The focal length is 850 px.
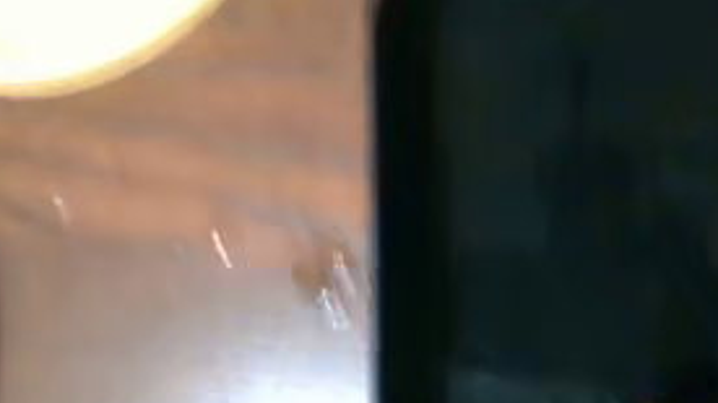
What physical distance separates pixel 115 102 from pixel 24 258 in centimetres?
6.1

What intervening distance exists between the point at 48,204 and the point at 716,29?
19.2cm

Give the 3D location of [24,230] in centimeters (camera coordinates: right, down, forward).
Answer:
(-11.0, 0.9, 26.3)

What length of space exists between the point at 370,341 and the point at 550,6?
0.324ft

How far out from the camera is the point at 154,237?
0.252 meters

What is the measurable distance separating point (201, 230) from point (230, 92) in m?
0.042

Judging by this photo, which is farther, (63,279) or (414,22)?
(63,279)

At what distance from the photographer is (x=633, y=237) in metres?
0.221

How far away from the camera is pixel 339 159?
9.38 inches

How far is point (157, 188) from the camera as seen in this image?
251 mm

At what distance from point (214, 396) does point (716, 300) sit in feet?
0.441

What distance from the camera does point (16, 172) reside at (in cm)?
26.3

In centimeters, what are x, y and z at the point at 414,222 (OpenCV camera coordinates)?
(1.3, 0.5, 22.9)

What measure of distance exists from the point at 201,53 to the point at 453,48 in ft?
0.239

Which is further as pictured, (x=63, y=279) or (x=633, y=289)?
(x=63, y=279)

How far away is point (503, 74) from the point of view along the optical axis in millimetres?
226

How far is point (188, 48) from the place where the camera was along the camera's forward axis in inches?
9.73

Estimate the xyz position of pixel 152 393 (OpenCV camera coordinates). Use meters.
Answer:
(-0.064, 0.059, 0.254)

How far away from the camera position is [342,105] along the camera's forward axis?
0.238 metres

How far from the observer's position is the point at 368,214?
9.30 inches
